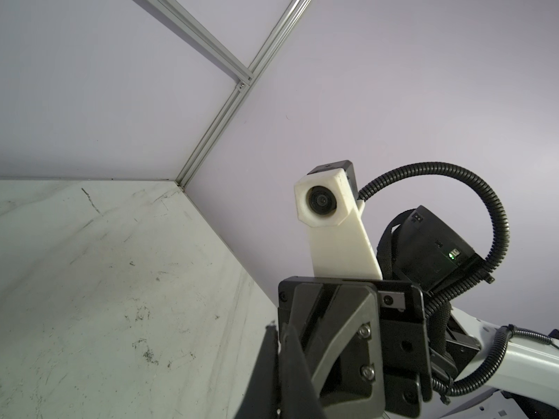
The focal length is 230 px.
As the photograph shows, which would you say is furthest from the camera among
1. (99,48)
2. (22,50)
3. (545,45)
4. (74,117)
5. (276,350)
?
(545,45)

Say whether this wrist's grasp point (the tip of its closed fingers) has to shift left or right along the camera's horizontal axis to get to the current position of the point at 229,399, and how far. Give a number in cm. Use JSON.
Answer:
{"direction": "left", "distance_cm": 8.7}

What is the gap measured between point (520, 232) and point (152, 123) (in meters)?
0.903

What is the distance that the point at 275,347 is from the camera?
80 millimetres

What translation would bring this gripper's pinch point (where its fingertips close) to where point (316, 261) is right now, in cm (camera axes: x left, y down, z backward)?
(-2.7, -1.4, -8.2)

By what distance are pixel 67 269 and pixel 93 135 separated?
10.38 inches

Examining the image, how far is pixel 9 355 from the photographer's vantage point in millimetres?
281

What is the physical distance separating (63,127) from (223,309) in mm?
461

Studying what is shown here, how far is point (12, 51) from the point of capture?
0.328m

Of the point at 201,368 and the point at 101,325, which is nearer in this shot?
the point at 101,325

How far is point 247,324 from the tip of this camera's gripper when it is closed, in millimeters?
516

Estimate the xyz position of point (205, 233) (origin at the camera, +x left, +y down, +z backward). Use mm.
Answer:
(215, 65, -692)

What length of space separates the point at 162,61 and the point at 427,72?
0.604 meters

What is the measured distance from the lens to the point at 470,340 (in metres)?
0.230

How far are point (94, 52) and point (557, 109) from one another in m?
0.906

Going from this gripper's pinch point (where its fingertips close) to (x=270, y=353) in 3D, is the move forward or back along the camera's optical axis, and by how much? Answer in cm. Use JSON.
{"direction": "back", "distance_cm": 1.7}

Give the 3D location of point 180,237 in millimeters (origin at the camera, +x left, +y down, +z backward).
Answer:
(255, 68, -609)

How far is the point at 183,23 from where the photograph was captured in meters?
0.440

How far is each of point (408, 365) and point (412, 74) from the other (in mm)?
633

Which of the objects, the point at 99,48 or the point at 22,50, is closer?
the point at 22,50

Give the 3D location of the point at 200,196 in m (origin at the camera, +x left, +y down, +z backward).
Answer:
(0.273, -0.042, -0.810)

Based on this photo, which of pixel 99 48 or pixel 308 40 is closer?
pixel 99 48

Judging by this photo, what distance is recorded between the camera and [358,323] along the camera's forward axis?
0.128m

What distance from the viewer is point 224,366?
0.452 meters

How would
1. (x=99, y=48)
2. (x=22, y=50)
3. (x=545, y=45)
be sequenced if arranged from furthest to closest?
(x=545, y=45) > (x=99, y=48) > (x=22, y=50)

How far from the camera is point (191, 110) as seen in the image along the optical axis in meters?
0.647

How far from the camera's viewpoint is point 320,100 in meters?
0.648
